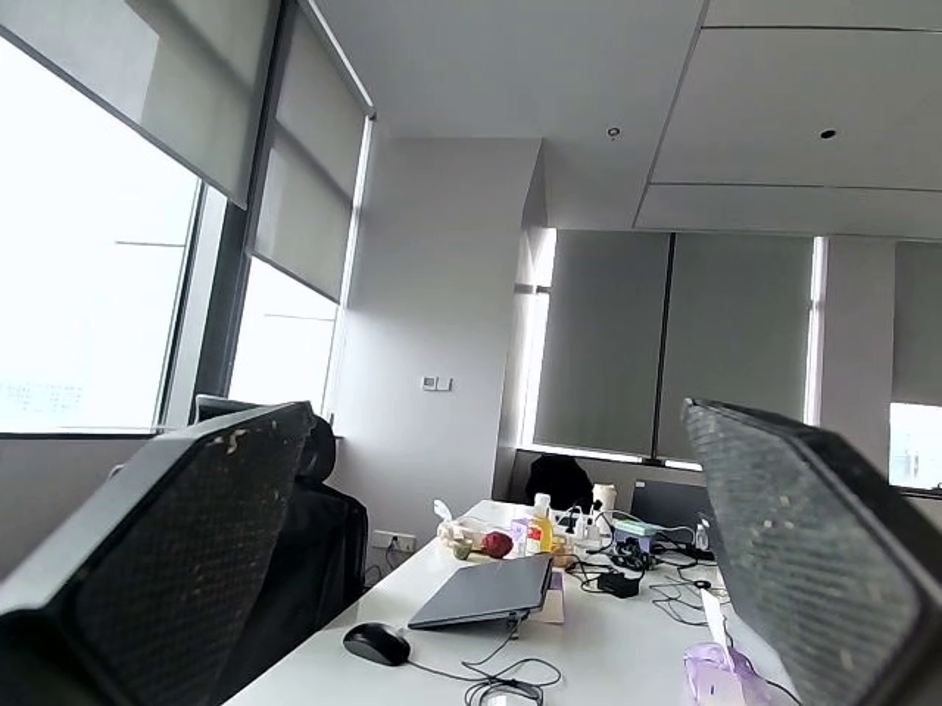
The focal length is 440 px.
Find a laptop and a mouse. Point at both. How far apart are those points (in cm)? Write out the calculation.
Laptop: pixel (505, 589), depth ≈ 85.3 cm
Mouse: pixel (371, 640), depth ≈ 66.4 cm
Difference in the image plane ≈ 20.7 cm
Depth difference = 85.3 - 66.4 = 18.9 cm
Total distance = √(difference in the image plane² + depth difference²) = √(20.7² + 18.9²) = 28.0 cm
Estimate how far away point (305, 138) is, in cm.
213.9
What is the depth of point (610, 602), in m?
1.00
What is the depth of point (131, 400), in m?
1.50
